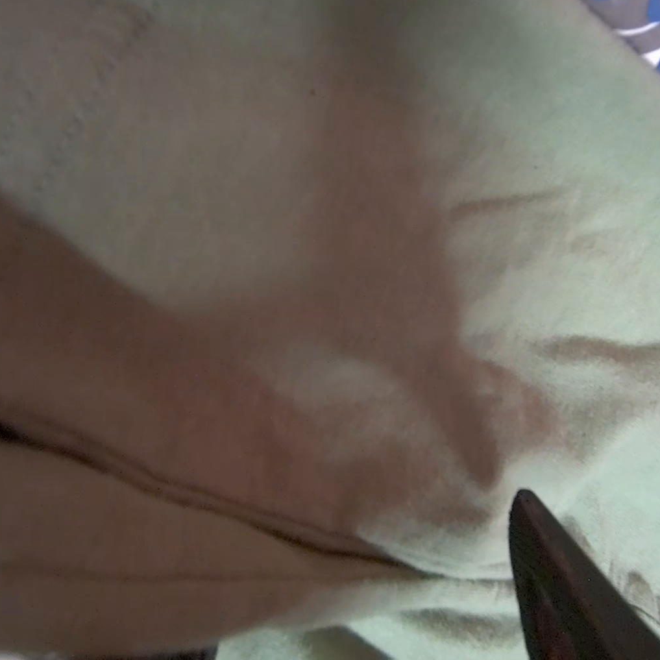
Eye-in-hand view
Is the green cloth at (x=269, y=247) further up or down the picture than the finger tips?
up
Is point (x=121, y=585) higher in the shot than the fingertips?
no
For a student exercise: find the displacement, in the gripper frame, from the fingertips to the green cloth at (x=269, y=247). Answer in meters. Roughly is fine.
0.02 to the left, 0.05 up, 0.02 forward
